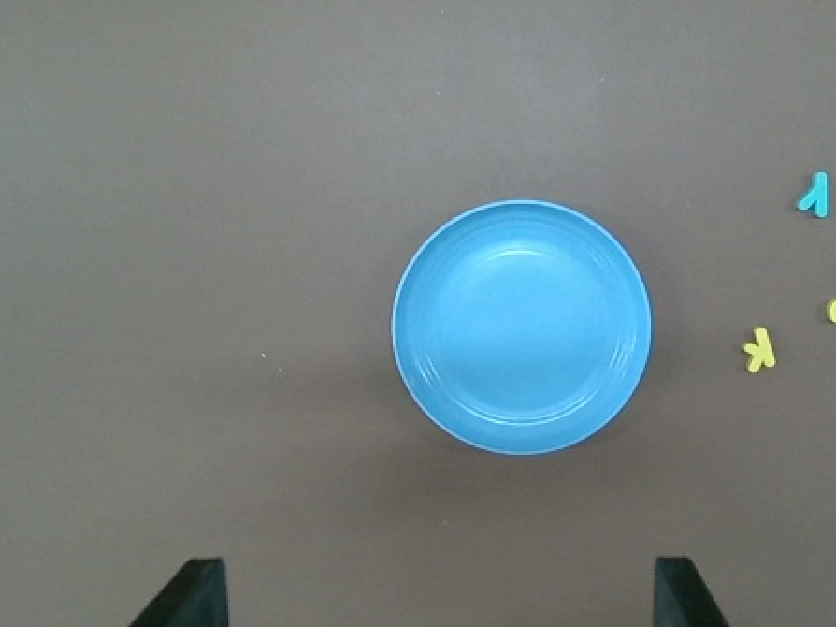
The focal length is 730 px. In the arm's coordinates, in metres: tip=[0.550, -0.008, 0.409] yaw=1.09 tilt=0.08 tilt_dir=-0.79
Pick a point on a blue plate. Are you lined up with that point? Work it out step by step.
Blue plate: at (522, 324)
Spot straight below the gripper: (487, 296)
Error right in the picture ≈ 0.028 m
Error up in the picture ≈ -0.023 m
Picture right, in the arm's axes = (cos(yaw), sin(yaw)) = (cos(1.09), sin(1.09)) = (0.462, 0.887)
Picture up, in the arm's axes = (-sin(yaw), cos(yaw)) = (-0.887, 0.462)
Move = error right × picture right + error up × picture up = 0.028 × (0.462, 0.887) + (-0.023) × (-0.887, 0.462) = (0.033, 0.014) m
New position = tip + move = (0.550, -0.008) + (0.033, 0.014) = (0.583, 0.006) m
Distance to move = √(0.033² + 0.014²) = 0.036 m
Lined up (within 0.02 m)? 0.036 ≥ 0.02, so no
